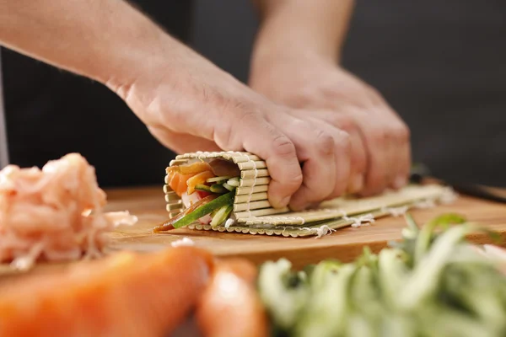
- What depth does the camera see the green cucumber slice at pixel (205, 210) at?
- The green cucumber slice at pixel (205, 210) lies at roughly 556 mm from the camera.
